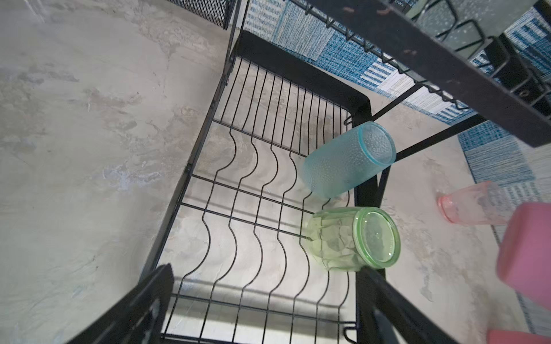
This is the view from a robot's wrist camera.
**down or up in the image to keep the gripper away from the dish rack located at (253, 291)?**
up

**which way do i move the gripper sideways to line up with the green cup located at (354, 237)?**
right

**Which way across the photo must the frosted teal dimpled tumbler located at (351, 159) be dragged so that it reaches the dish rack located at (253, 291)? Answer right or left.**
left

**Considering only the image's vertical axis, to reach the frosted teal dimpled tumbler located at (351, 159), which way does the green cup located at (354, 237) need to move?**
up

